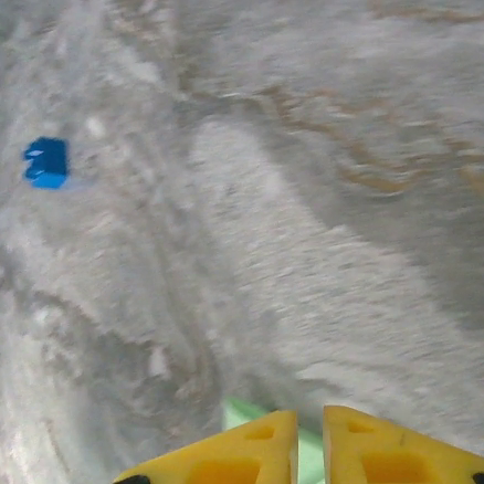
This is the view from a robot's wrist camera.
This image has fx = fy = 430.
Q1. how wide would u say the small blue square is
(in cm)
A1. 3.0 centimeters

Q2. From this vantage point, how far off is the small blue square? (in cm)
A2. 33.4 centimeters

